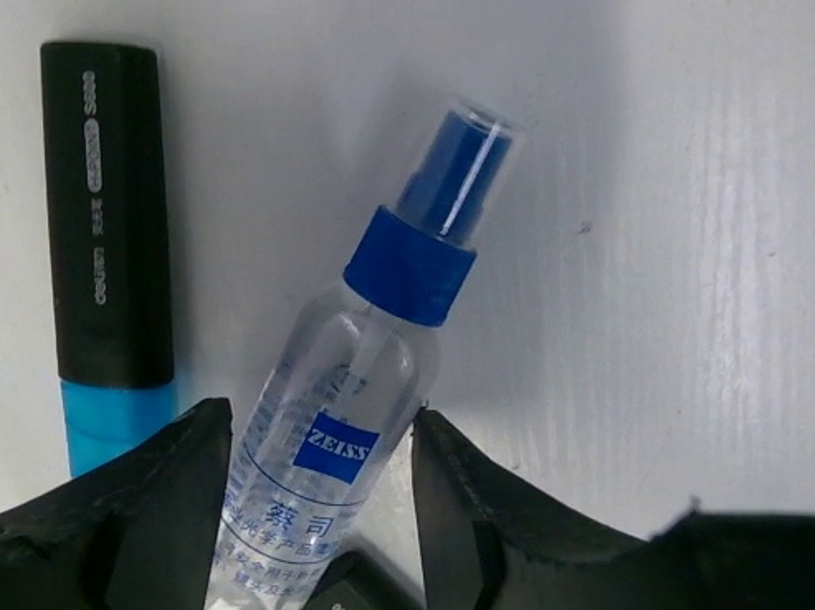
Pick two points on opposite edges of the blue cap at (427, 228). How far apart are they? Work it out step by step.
Physical size: about 4.5 cm
Edge pixels: (386, 311), (484, 115)
Size in pixels = sqrt((484 - 386)^2 + (311 - 115)^2) = 219 px
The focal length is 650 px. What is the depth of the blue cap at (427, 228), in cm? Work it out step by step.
Depth = focal length * physical size / size in pixels = 650 * 4.5 / 219 = 13.4 cm
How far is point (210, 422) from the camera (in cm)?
13.2
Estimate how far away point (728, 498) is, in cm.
15.7
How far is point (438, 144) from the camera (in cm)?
13.1
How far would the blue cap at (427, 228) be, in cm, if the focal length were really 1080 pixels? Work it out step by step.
Depth = focal length * physical size / size in pixels = 1080 * 4.5 / 219 = 22.2 cm
